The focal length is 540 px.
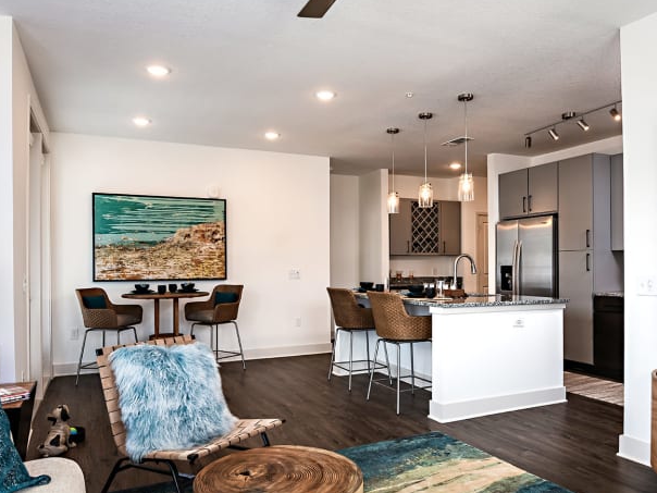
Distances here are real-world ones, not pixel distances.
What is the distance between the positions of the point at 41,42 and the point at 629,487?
4446 mm

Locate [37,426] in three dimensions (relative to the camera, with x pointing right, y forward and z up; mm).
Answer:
(-2200, 4069, -1360)

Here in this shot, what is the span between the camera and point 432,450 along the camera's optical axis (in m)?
3.36

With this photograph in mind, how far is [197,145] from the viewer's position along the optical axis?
676cm

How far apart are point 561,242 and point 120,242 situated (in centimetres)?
511

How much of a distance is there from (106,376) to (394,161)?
591cm

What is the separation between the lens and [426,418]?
13.5 ft

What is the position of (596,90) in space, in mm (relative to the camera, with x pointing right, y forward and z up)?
(2297, 4671, 1328)

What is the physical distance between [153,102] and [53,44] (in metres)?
1.38

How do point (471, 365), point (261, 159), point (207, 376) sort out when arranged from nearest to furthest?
point (207, 376) < point (471, 365) < point (261, 159)

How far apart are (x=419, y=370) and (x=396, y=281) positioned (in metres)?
3.54

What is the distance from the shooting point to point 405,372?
5411 mm

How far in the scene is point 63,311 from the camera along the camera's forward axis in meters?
6.06

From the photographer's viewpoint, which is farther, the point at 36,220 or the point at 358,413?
the point at 36,220

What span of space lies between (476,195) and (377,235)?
7.02ft

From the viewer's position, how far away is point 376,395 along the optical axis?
4.87m

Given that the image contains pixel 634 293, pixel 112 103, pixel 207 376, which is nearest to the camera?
pixel 207 376

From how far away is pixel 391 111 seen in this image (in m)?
5.29

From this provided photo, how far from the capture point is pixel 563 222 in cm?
622

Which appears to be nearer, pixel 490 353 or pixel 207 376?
pixel 207 376

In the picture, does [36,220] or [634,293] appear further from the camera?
[36,220]

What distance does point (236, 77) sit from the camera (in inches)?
171

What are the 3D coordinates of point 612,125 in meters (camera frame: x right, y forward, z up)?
(3.09, 5.91, 1.30)
